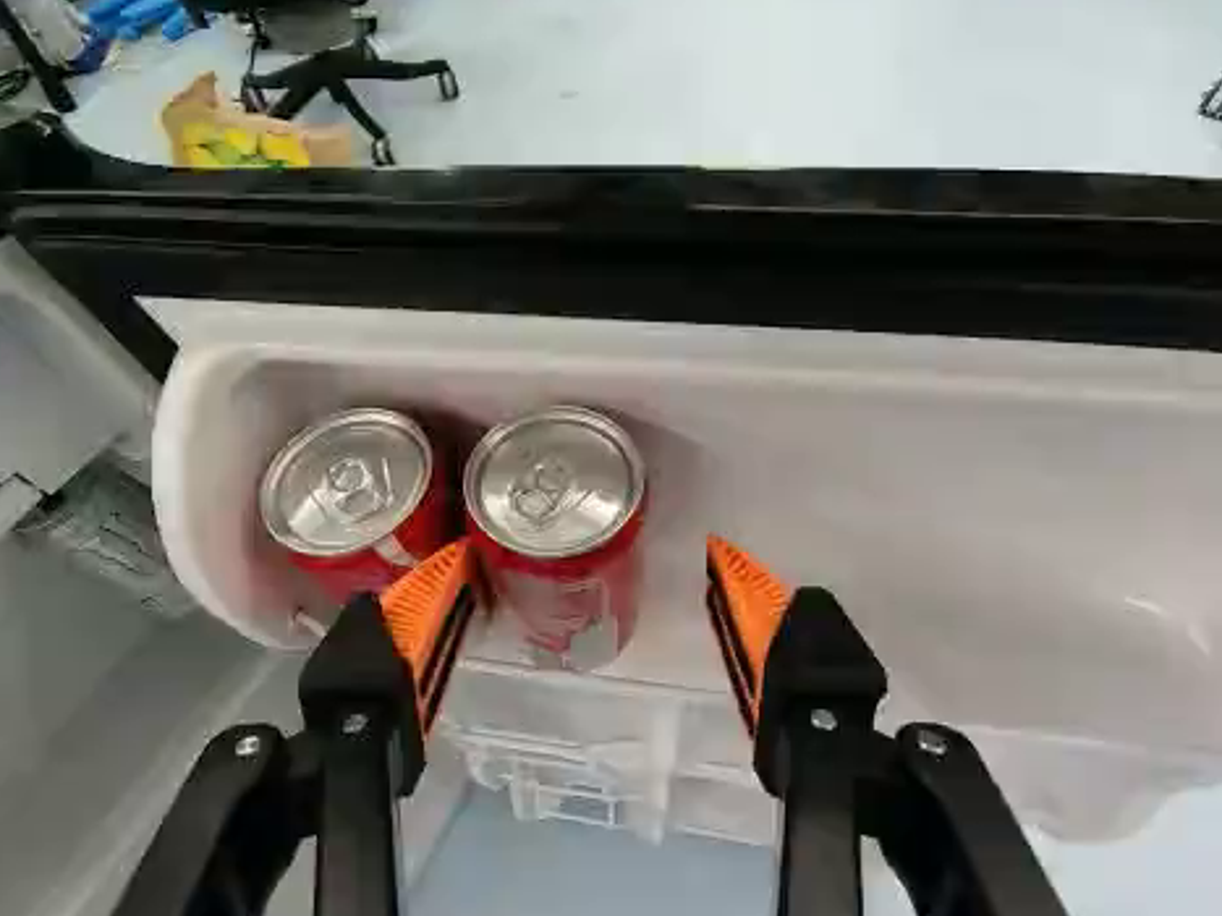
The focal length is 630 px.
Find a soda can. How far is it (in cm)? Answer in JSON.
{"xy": [556, 477], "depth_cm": 18.6}
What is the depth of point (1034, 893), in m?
0.091
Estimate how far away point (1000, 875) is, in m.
0.094
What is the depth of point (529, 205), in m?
0.148
